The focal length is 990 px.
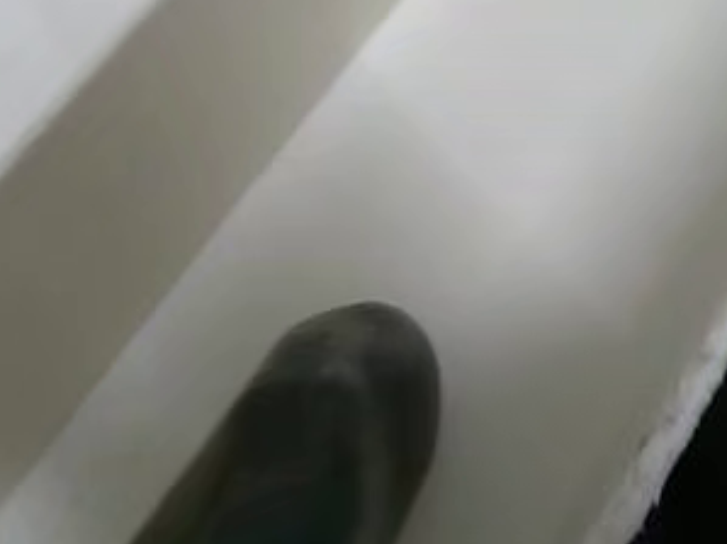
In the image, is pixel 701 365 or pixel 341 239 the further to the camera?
pixel 341 239

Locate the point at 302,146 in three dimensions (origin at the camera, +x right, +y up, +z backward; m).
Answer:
(-0.008, 0.017, -0.134)

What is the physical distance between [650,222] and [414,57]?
4.2 centimetres

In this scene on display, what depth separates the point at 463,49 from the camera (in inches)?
5.33

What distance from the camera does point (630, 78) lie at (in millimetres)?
126

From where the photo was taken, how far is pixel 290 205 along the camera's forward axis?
130 mm

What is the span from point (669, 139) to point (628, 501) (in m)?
0.06

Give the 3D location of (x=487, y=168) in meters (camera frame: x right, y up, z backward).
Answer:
(0.016, 0.013, -0.126)

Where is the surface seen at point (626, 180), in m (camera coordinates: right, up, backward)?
(0.032, 0.011, -0.119)

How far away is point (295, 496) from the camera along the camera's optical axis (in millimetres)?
65

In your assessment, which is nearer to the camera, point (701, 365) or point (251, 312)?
point (701, 365)

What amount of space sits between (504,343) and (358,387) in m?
0.04

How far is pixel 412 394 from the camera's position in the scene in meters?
0.10

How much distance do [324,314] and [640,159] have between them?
0.141 feet

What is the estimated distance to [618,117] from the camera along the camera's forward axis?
124 millimetres

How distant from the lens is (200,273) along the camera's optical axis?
128 mm

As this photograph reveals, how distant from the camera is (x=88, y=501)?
11.7 cm

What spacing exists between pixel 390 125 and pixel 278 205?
18 millimetres

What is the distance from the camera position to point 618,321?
107mm
